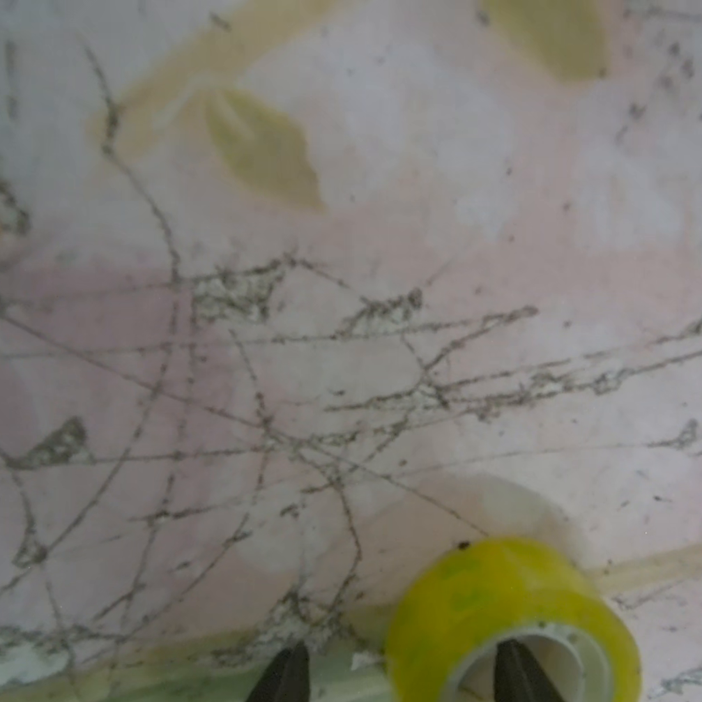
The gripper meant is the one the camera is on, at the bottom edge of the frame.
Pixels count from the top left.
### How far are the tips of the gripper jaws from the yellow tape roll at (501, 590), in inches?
1

